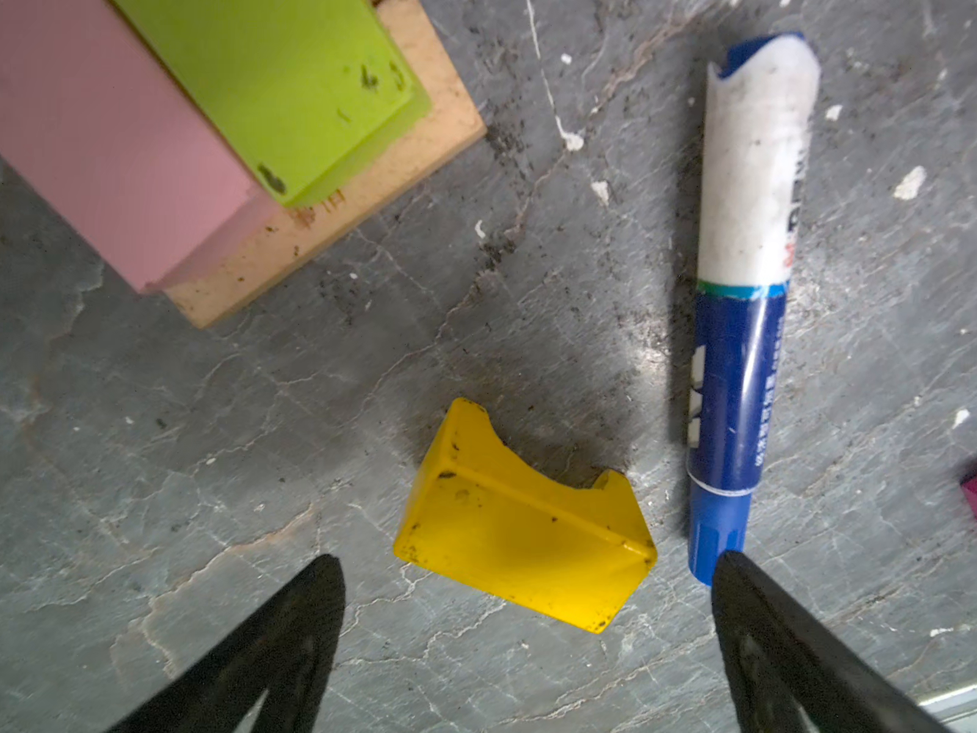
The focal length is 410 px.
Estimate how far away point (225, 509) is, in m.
0.12
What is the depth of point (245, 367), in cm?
10.9
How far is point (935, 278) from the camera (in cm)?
10.9
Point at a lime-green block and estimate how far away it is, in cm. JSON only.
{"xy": [296, 72], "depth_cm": 6.2}
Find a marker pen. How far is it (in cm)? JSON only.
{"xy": [760, 95], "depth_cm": 7.6}
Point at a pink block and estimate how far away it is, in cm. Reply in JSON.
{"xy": [56, 82], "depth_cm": 6.2}
